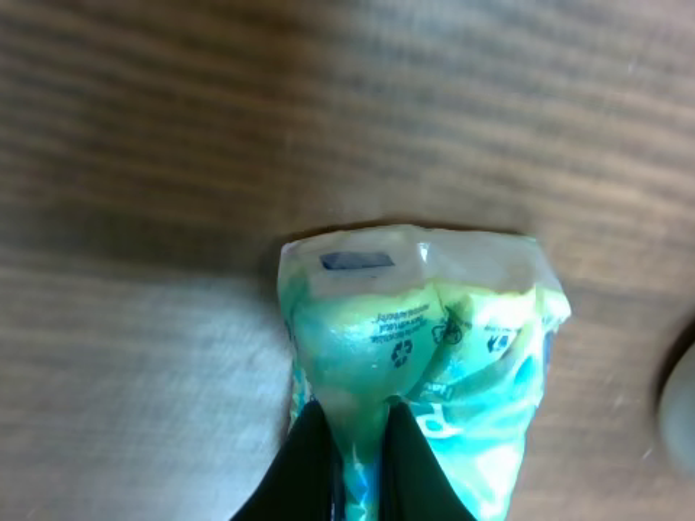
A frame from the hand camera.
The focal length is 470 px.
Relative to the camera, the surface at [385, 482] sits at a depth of 72 millimetres.
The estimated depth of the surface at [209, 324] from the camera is 98 millimetres.
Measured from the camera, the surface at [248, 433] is 114 millimetres away.
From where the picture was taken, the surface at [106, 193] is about 84 millimetres away.
